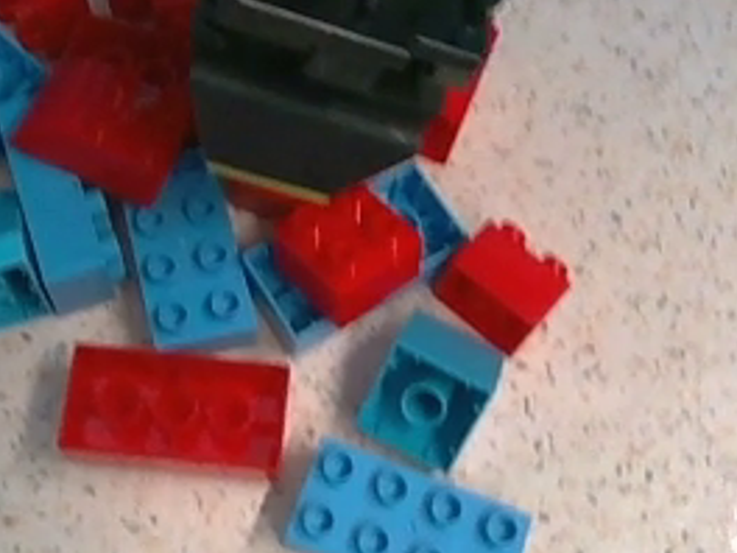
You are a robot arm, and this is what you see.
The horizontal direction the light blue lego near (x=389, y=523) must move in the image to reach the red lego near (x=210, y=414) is left.
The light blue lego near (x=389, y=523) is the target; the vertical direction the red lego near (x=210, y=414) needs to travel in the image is down.
